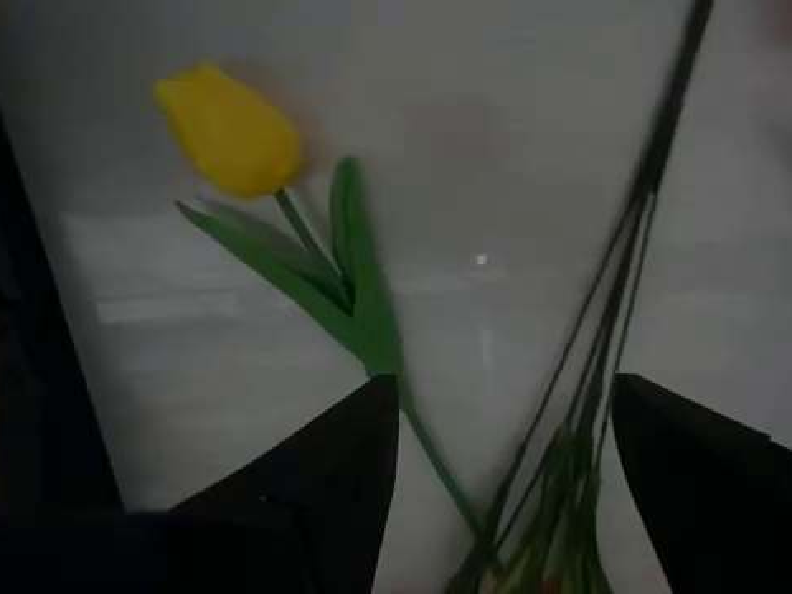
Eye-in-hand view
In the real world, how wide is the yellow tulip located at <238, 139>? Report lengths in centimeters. Approx. 3.1cm.
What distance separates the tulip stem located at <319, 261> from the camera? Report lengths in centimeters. Approx. 21.7cm.
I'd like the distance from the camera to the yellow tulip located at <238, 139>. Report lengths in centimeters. Approx. 17.8cm.
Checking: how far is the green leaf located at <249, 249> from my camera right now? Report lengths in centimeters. Approx. 21.4cm.
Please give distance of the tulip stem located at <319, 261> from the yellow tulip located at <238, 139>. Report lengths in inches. Approx. 2.2in.
